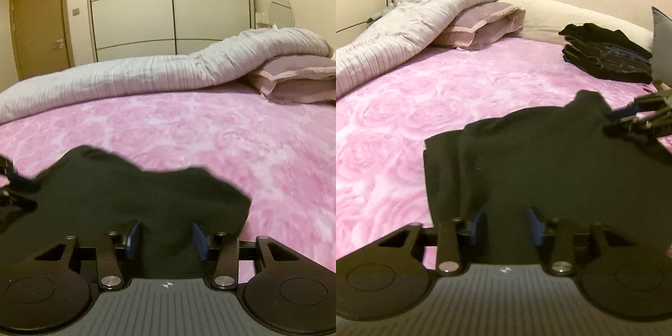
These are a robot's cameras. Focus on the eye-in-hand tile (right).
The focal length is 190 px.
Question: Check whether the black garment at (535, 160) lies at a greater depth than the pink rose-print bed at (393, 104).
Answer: no

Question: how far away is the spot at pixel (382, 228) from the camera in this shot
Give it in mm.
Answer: ~160 millimetres

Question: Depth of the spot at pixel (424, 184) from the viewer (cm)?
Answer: ~20.5 centimetres

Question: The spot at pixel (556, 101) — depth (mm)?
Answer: ~354 millimetres

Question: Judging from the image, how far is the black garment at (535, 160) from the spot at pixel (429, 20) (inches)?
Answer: ~26.0 inches

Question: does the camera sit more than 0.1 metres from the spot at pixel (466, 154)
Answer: yes

